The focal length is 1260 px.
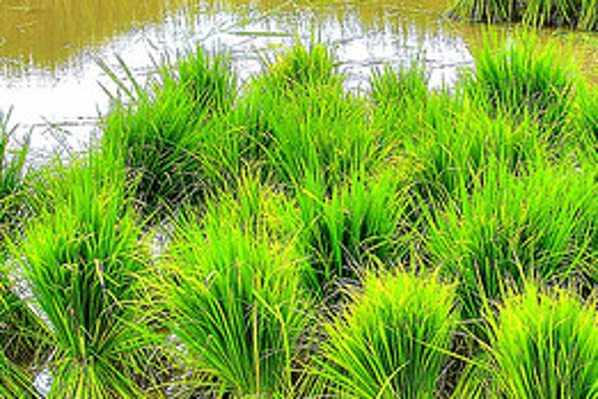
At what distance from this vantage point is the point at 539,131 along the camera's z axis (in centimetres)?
438

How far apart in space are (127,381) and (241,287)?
488 millimetres

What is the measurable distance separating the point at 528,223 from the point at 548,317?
0.58 m

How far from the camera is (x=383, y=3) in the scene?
7.62m

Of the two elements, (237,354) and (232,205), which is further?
(232,205)

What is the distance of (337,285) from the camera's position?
131 inches

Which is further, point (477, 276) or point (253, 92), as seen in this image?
point (253, 92)

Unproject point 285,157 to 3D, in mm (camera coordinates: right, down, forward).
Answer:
(-42, -136, 4132)

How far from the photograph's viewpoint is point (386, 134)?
167 inches

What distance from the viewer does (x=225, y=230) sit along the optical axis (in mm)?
3252

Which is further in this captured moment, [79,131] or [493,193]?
[79,131]

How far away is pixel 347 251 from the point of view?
342cm

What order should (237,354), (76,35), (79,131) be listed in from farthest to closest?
1. (76,35)
2. (79,131)
3. (237,354)

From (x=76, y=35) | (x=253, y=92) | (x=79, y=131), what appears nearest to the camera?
(x=253, y=92)

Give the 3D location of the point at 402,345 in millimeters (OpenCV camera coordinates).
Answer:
(237, 336, 2898)

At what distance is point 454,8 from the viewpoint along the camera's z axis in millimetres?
7330

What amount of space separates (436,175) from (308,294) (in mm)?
770

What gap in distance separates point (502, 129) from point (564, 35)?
3025mm

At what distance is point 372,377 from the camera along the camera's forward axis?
296cm

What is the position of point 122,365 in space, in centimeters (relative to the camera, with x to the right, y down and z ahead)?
(-47, 44, 343)

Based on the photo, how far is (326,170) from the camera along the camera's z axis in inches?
158

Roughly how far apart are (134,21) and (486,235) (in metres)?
4.66

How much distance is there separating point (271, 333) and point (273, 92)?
160cm
